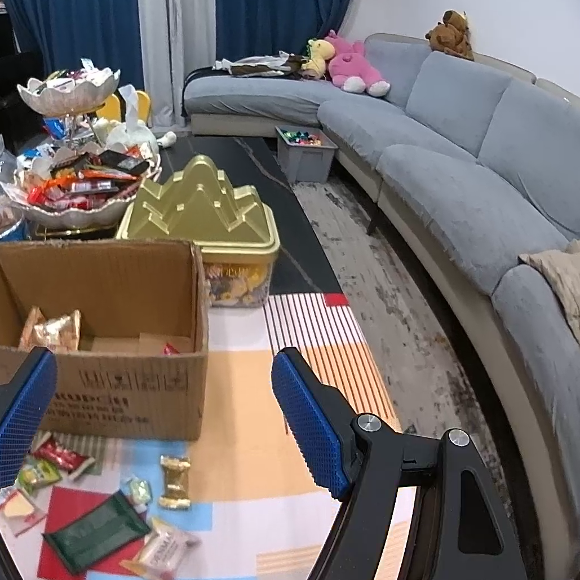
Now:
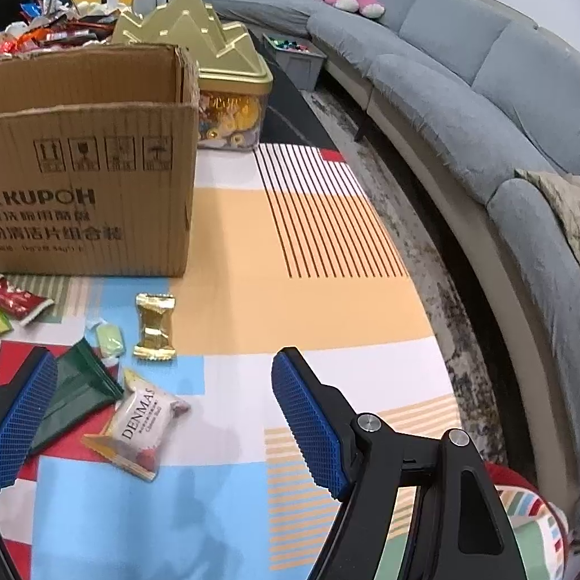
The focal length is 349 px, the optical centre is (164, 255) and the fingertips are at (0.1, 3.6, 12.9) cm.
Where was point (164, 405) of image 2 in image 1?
[181, 542]
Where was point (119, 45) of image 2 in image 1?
[141, 237]
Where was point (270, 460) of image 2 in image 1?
[260, 575]
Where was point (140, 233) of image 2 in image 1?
[163, 420]
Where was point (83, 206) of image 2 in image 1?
[118, 405]
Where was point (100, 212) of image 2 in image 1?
[132, 409]
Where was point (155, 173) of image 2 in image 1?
[174, 392]
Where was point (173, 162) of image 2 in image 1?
[189, 386]
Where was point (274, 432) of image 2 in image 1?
[263, 555]
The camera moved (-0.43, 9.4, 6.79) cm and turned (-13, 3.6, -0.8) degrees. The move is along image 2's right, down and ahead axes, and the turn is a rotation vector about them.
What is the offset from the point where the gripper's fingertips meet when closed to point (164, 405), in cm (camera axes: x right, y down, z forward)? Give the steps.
In image 1: (181, 542)
Lens distortion: too large to triangulate
Depth by eye ≈ 19.6 cm
Right of the camera ≈ 0.0 cm
Down from the camera ≈ 9.0 cm
Offset = (right, down, depth) − fingertips = (0.0, 9.0, 19.6) − (0.1, 3.6, 12.9) = (-0.1, 5.4, 6.7) cm
If I closed now, would that point be between the fingertips? no
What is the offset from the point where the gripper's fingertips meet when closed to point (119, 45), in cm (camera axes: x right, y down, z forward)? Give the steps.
In image 1: (141, 237)
Lens distortion: too large to triangulate
Depth by eye ≈ 26.7 cm
Right of the camera ≈ -4.0 cm
Down from the camera ≈ -18.6 cm
Offset = (right, down, depth) − fingertips = (-4.0, -18.6, 26.7) − (0.1, 3.6, 12.9) = (-4.1, -22.2, 13.8) cm
If I closed now, would that point be between the fingertips? no
